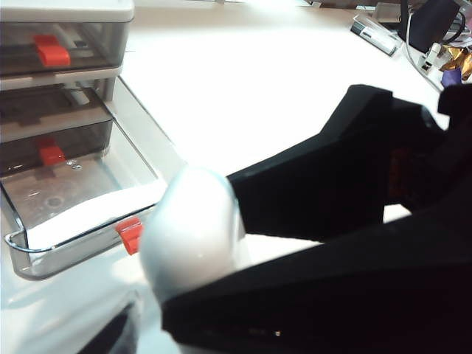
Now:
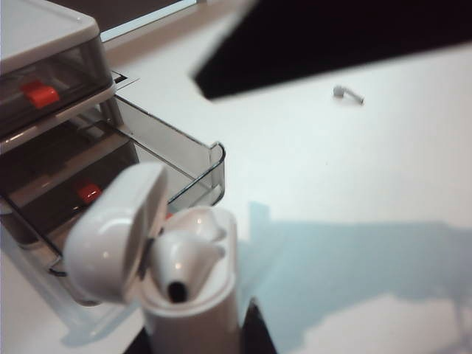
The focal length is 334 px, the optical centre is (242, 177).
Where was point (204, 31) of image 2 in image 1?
[210, 31]
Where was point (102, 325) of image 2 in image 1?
[21, 294]
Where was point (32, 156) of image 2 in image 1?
[8, 98]
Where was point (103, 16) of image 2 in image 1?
out of view
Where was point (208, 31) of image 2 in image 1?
[214, 32]
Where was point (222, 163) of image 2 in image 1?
hidden
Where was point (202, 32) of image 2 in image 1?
[208, 31]
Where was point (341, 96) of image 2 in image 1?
hidden
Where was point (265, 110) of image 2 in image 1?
[241, 135]
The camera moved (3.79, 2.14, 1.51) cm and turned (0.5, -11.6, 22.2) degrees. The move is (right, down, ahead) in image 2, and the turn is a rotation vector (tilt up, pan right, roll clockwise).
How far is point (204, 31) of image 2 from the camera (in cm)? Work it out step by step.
Match in image 1: (210, 31)
Lens distortion: small
Corrected for the turn = (210, 31) rotated by (-0.5, 11.6, -22.2) degrees = (225, 46)
Shift in x = 225 − 204 = 21 px
Pixels from centre = 225 − 242 = -17 px
Depth = (focal length × move right − pixels from centre × move ahead) ÷ shift = (334 × 3.79 − (-17) × 1.51) ÷ 21 = (1265.86 − (-25.67)) ÷ 21 = 1291.53 ÷ 21 = 61.5 cm
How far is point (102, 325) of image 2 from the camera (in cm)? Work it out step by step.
Match in image 1: (21, 294)
Lens distortion: small
Corrected for the turn = (21, 294) rotated by (-0.5, 11.6, -22.2) degrees = (159, 343)
Shift in x = 159 − 102 = 57 px
Pixels from centre = 159 − 242 = -83 px
Depth = (focal length × move right − pixels from centre × move ahead) ÷ shift = (334 × 3.79 − (-83) × 1.51) ÷ 57 = (1265.86 − (-125.33)) ÷ 57 = 1391.19 ÷ 57 = 24.4 cm
